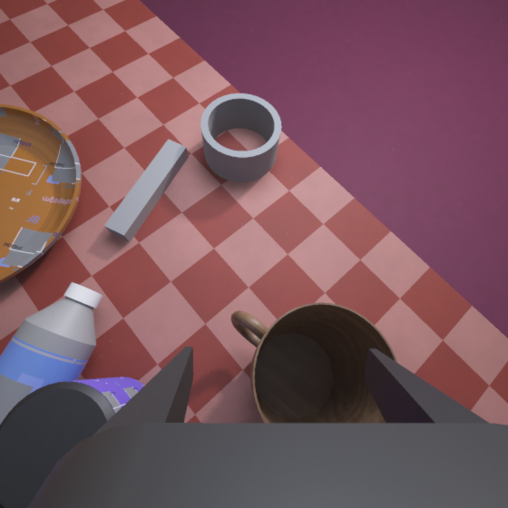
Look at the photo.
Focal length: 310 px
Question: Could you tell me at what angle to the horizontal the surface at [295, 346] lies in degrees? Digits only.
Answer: 0

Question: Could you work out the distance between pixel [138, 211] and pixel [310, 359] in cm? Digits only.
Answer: 23.9

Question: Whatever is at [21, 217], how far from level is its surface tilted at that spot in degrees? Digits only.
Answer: 0

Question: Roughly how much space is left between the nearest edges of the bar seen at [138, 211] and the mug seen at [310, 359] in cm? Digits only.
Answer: 15.2

